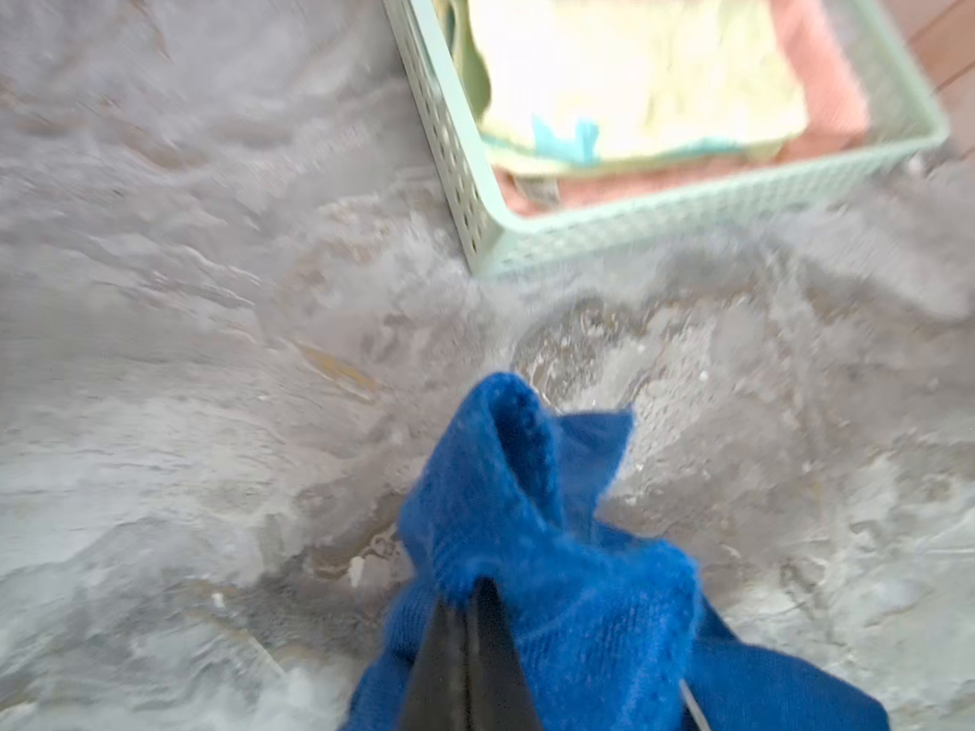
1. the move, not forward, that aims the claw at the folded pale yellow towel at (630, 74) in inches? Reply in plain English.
4.6 inches to the right and 2.7 inches up in the gripper's frame.
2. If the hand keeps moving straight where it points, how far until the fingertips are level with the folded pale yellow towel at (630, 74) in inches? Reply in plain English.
Close to 12.6 inches.
